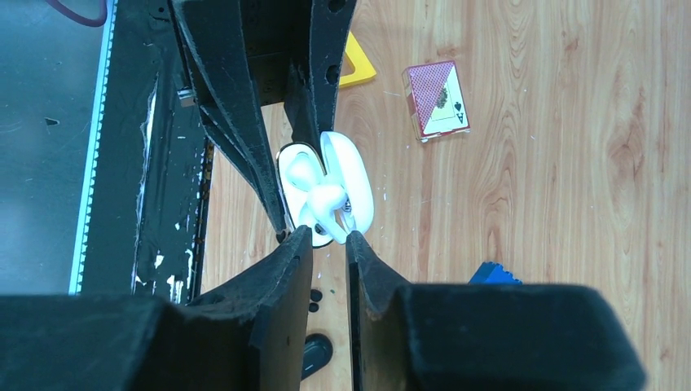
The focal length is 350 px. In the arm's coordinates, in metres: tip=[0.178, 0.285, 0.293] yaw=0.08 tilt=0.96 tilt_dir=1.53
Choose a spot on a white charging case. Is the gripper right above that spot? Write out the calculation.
White charging case: at (344, 166)
Where the gripper would land: (322, 234)
Gap right in the picture ≈ 0.008 m
Gap up in the picture ≈ 0.030 m
Picture right, in the arm's axes = (cos(yaw), sin(yaw)) = (cos(0.08), sin(0.08)) = (0.997, 0.080)
Picture up, in the arm's axes = (-sin(yaw), cos(yaw)) = (-0.080, 0.997)
Move = gap right × picture right + gap up × picture up = 0.008 × (0.997, 0.080) + 0.030 × (-0.080, 0.997) = (0.006, 0.031) m
New position = tip + move = (0.178, 0.285) + (0.006, 0.031) = (0.184, 0.316) m
Length of the move = √(0.006² + 0.031²) = 0.032 m
Lined up (within 0.02 m)? 0.032 ≥ 0.02, so no
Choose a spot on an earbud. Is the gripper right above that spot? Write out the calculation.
Earbud: at (327, 197)
Where the gripper would land: (322, 234)
Gap right in the picture ≈ 0.000 m
Gap up in the picture ≈ 0.016 m
Picture right, in the arm's axes = (cos(yaw), sin(yaw)) = (cos(0.08), sin(0.08)) = (0.997, 0.080)
Picture up, in the arm's axes = (-sin(yaw), cos(yaw)) = (-0.080, 0.997)
Move = gap right × picture right + gap up × picture up = 0.000 × (0.997, 0.080) + 0.016 × (-0.080, 0.997) = (-0.001, 0.016) m
New position = tip + move = (0.178, 0.285) + (-0.001, 0.016) = (0.177, 0.301) m
Length of the move = √((-0.001)² + 0.016²) = 0.016 m
Lined up (within 0.02 m)? 0.016 < 0.02, so yes
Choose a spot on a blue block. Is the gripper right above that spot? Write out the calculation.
Blue block: at (490, 274)
Where the gripper would land: (322, 234)
Gap right in the picture ≈ 0.224 m
Gap up in the picture ≈ -0.059 m
Picture right, in the arm's axes = (cos(yaw), sin(yaw)) = (cos(0.08), sin(0.08)) = (0.997, 0.080)
Picture up, in the arm's axes = (-sin(yaw), cos(yaw)) = (-0.080, 0.997)
Move = gap right × picture right + gap up × picture up = 0.224 × (0.997, 0.080) + (-0.059) × (-0.080, 0.997) = (0.228, -0.041) m
New position = tip + move = (0.178, 0.285) + (0.228, -0.041) = (0.406, 0.244) m
Length of the move = √(0.228² + (-0.041)²) = 0.232 m
Lined up (within 0.02 m)? 0.232 ≥ 0.02, so no
